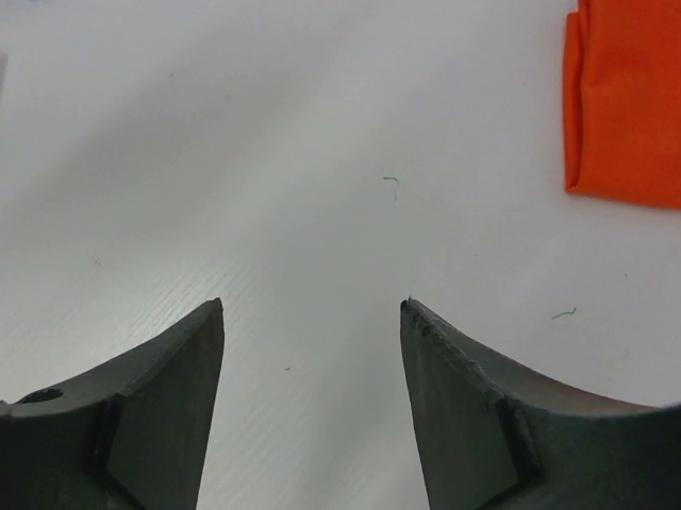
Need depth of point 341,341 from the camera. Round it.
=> 27 centimetres from the camera.
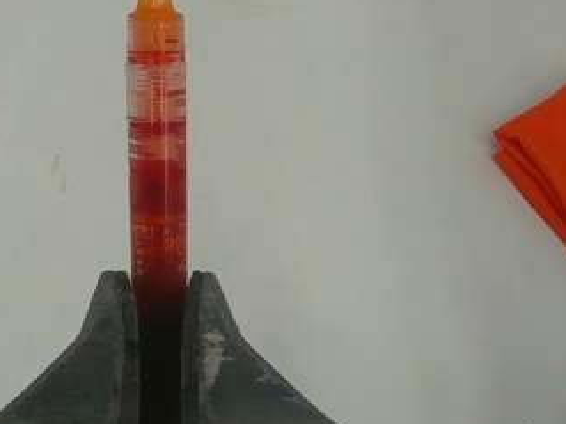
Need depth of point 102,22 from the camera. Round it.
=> 51 centimetres from the camera.
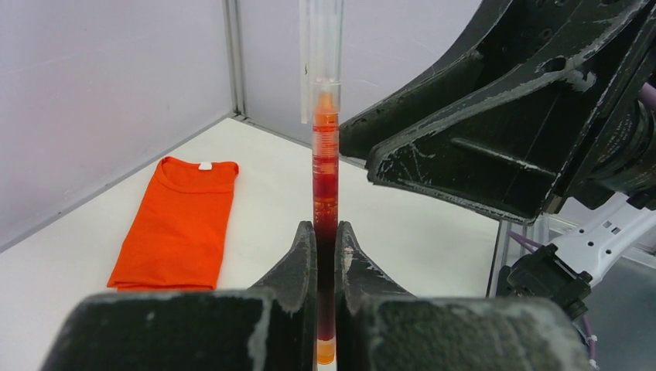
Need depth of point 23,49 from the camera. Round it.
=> 47 centimetres from the camera.
